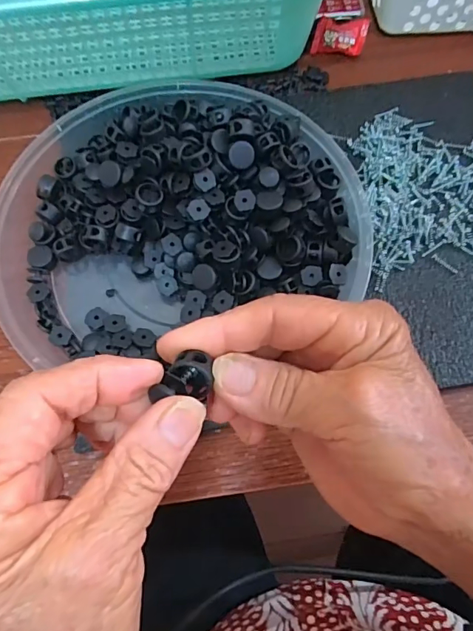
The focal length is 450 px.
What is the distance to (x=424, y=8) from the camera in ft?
1.22

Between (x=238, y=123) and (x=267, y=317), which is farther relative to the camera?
(x=238, y=123)

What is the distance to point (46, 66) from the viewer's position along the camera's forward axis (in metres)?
0.33

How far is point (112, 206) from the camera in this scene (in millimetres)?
302

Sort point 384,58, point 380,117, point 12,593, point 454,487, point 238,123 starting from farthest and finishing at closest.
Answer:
point 384,58
point 380,117
point 238,123
point 454,487
point 12,593

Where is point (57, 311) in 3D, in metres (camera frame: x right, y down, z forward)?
(-0.116, -0.003, 0.294)

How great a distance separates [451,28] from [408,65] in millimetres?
50

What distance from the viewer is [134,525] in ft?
0.45

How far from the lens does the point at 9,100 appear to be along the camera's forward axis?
373 mm

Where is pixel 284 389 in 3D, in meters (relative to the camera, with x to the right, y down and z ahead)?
(0.018, 0.028, 0.169)

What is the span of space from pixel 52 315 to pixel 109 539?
7.52 inches

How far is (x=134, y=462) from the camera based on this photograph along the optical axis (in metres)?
0.15

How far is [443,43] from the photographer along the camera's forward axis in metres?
0.40

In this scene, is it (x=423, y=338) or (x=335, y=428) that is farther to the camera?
(x=423, y=338)

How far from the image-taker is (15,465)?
0.12m

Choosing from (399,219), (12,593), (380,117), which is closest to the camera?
(12,593)

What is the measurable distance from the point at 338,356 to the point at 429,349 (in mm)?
144

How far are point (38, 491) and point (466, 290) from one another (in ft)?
0.93

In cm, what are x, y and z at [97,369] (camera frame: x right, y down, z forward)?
(-4.5, 1.7, 14.7)

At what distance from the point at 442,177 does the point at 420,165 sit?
0.02 metres

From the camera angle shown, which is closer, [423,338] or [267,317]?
[267,317]

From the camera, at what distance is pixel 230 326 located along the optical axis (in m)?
0.17

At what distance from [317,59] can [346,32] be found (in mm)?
30
